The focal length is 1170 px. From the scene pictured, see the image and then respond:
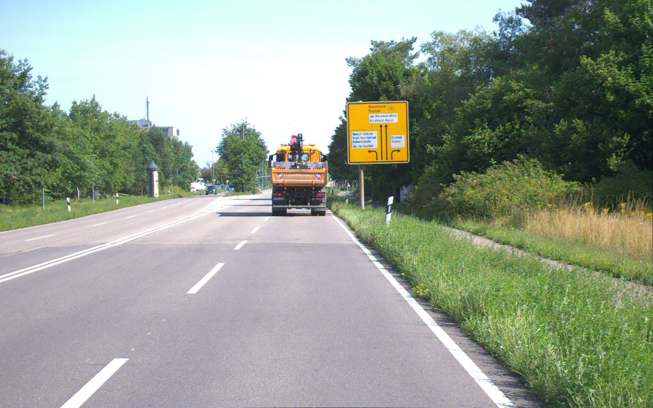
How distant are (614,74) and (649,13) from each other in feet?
9.98

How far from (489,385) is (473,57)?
64.0 meters

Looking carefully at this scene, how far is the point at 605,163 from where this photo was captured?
1753 inches

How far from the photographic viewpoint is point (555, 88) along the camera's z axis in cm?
5116

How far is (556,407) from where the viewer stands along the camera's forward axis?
7867 mm

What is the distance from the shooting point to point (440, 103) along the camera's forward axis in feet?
255

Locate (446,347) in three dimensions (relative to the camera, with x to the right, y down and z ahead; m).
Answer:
(1.15, 1.38, 10.95)

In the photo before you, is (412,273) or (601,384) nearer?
(601,384)

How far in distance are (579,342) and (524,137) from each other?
41.6 metres

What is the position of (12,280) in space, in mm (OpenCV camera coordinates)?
(-4854, 1248, 18105)

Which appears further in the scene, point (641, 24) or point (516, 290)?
point (641, 24)

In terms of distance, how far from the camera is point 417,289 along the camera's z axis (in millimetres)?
17054

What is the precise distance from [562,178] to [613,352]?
36648mm

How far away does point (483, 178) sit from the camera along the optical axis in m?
45.4

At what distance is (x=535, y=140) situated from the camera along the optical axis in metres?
45.2

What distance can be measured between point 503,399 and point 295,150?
161 feet

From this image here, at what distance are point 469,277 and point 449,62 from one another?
6227 cm

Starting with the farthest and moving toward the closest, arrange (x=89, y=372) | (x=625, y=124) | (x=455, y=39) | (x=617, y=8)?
(x=455, y=39), (x=617, y=8), (x=625, y=124), (x=89, y=372)

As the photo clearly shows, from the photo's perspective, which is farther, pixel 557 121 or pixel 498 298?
pixel 557 121

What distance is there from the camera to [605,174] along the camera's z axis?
4487 cm

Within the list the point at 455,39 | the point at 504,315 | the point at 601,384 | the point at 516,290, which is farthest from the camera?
the point at 455,39

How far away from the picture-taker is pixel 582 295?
1218 cm

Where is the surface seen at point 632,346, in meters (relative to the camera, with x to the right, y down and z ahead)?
(2.19, 1.03, 8.28)
